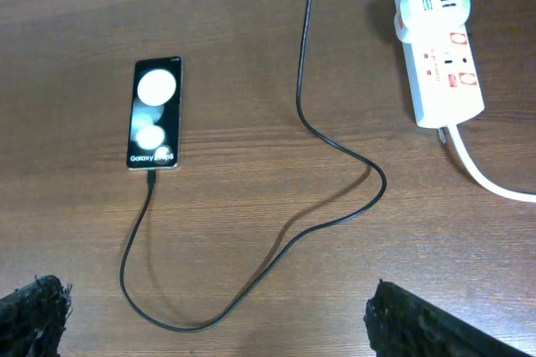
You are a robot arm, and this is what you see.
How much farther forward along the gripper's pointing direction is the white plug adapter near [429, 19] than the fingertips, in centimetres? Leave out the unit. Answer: 33.6
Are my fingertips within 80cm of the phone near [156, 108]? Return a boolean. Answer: True
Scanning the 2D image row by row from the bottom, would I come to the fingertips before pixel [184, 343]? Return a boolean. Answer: False
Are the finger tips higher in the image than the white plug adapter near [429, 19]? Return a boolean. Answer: False
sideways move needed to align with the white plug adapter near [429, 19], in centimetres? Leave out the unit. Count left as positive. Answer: -23.6
